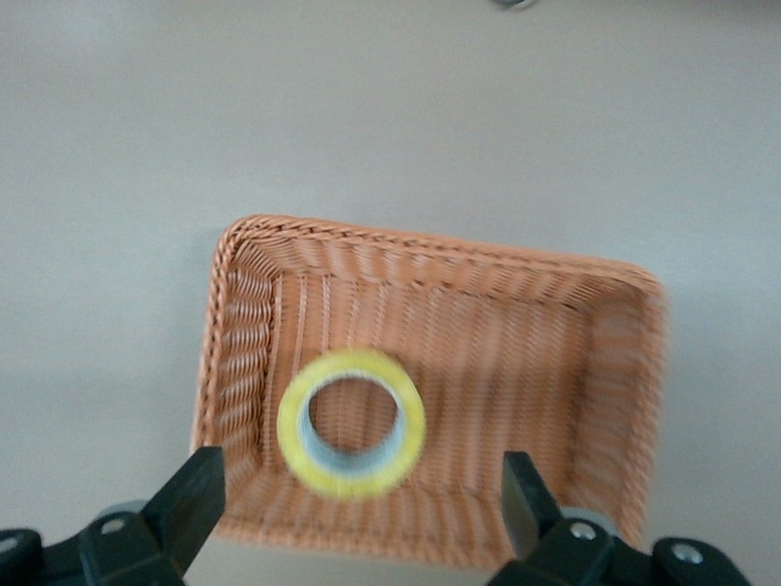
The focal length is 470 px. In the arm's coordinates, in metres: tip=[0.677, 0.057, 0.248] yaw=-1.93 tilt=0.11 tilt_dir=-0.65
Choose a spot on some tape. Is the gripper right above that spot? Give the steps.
Tape: at (334, 473)
Spot straight below the gripper: (373, 384)
Error right in the image: about -0.031 m
Error up in the image: about -0.069 m
Image right, in the arm's axes = (cos(yaw), sin(yaw)) = (cos(-1.93), sin(-1.93)) = (-0.352, -0.936)
Image up, in the arm's axes = (-sin(yaw), cos(yaw)) = (0.936, -0.352)
Move = error right * image right + error up * image up = -0.031 * (-0.352, -0.936) + (-0.069) * (0.936, -0.352) = (-0.054, 0.053) m
Target = tip + move = (0.677, 0.057) + (-0.054, 0.053) = (0.623, 0.110) m
Distance to move = sqrt((-0.054)^2 + 0.053^2) = 0.076 m
Lined up (within 0.02 m)? 0.076 >= 0.02, so no
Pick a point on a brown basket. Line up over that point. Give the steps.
Brown basket: at (530, 348)
Spot straight below the gripper: (373, 384)
Error right in the image: about 0.138 m
Error up in the image: about 0.021 m
Image right, in the arm's axes = (cos(yaw), sin(yaw)) = (cos(-1.93), sin(-1.93)) = (-0.352, -0.936)
Image up, in the arm's axes = (-sin(yaw), cos(yaw)) = (0.936, -0.352)
Move = error right * image right + error up * image up = 0.138 * (-0.352, -0.936) + 0.021 * (0.936, -0.352) = (-0.029, -0.137) m
Target = tip + move = (0.677, 0.057) + (-0.029, -0.137) = (0.648, -0.080) m
Distance to move = sqrt((-0.029)^2 + (-0.137)^2) = 0.140 m
Lined up before moving (within 0.02 m)? 0.140 >= 0.02, so no
